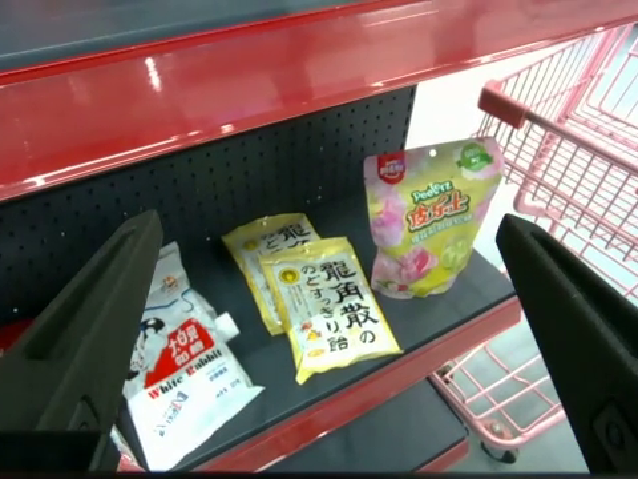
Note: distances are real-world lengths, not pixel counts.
### How far apart, point to point, are the spot at (334,268) and the spot at (378,48)?
40.8 cm

### Which is further off, the spot at (378,48) or the spot at (433,252)?
the spot at (433,252)

### Is it the case that the spot at (334,268) lies farther from the camera than the spot at (246,425)? (yes/no)
yes

### I'd like the distance from the camera to the spot at (197,411).
45.3 cm

### Report the depth value at the spot at (422,131).
74.9 cm

### What is the direct line distance between the spot at (422,131) and the spot at (303,300)?
38.1 cm

